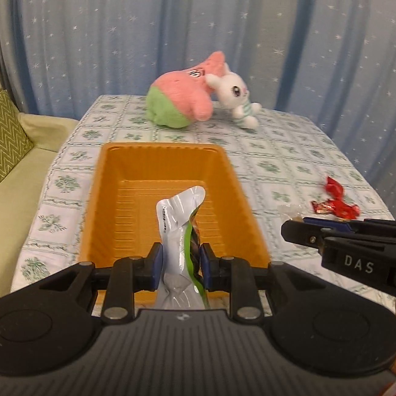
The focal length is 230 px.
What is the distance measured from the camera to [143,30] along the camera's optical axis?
2.236 feet

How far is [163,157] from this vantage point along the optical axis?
0.388 metres

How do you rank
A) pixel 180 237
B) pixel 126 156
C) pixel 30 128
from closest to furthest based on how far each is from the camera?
pixel 180 237 → pixel 126 156 → pixel 30 128

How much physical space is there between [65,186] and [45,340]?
1.224 ft

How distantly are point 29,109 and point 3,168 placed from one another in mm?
426

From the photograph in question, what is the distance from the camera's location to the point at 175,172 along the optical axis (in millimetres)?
408

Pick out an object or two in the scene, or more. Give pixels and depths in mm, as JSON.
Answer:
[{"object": "silver packet", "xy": [178, 231], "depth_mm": 143}]

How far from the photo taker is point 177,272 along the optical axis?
128 millimetres

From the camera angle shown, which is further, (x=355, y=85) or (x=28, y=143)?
(x=28, y=143)

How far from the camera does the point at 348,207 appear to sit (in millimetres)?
409

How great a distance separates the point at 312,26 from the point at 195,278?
93.2 centimetres

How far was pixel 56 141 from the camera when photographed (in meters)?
0.911

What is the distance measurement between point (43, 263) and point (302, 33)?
1.015 meters

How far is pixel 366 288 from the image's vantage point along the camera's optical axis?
0.298 meters

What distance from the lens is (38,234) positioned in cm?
27.9

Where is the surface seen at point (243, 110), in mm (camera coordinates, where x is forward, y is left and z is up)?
(566, -125, 233)

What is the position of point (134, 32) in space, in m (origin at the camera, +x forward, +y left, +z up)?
(0.680, 0.234, 0.642)

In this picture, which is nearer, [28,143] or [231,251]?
[231,251]
